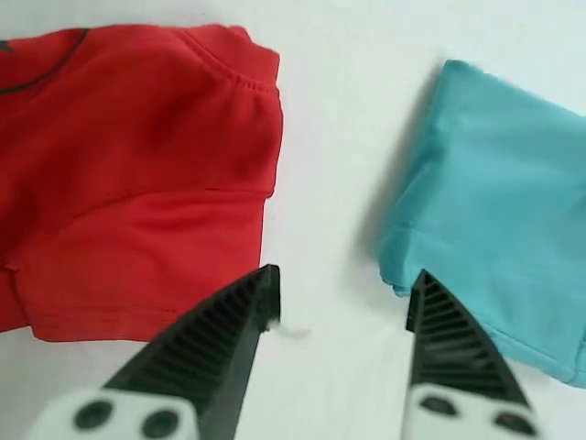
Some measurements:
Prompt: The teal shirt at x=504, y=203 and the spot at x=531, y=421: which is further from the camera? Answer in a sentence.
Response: The teal shirt at x=504, y=203 is farther.

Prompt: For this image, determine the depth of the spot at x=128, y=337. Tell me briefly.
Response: Looks like 214mm.

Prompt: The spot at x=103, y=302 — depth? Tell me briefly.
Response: About 210mm.

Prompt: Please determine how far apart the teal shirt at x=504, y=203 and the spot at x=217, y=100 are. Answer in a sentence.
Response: It comes to 159mm.

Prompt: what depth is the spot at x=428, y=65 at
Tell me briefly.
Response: 239mm or so.

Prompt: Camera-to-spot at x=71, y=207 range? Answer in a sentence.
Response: Its depth is about 209mm.

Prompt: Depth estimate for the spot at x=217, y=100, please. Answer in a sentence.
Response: It's about 208mm away.

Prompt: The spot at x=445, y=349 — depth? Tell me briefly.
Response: About 94mm from the camera.

